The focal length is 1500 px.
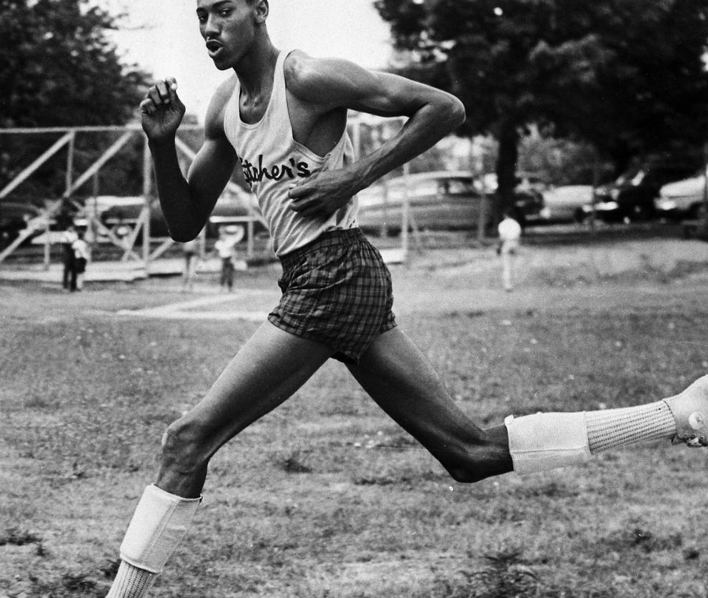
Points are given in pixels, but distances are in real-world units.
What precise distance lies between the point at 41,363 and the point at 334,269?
8.02 metres

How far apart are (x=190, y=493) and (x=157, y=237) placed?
20.9 metres

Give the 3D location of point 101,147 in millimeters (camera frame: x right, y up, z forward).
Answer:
(-4537, 2718, 27074)

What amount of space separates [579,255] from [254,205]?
18.1 feet

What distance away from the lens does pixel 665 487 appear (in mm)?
7943

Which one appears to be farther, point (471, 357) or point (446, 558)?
point (471, 357)

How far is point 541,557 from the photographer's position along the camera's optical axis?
632 centimetres

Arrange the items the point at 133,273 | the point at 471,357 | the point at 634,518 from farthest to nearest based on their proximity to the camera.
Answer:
the point at 133,273
the point at 471,357
the point at 634,518

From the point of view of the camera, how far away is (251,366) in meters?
4.18

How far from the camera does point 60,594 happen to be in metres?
5.45

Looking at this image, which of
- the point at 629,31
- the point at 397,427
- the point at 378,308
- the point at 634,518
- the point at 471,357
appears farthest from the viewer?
the point at 629,31

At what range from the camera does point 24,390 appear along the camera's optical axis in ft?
34.5

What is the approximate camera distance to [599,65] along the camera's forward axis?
84.4ft

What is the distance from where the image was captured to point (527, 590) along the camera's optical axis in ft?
18.7

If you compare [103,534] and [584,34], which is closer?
[103,534]

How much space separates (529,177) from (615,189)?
3009mm

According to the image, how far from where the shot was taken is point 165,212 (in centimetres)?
464

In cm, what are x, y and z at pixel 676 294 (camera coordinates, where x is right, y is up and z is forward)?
(433, 6, 2016)

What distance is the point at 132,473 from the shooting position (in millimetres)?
8149

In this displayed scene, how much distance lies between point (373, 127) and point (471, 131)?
6.98 feet

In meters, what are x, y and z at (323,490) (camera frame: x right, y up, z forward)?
(-0.16, -0.99, 7.79)

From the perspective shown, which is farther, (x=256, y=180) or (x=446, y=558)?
(x=446, y=558)

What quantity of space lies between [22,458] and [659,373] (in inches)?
215
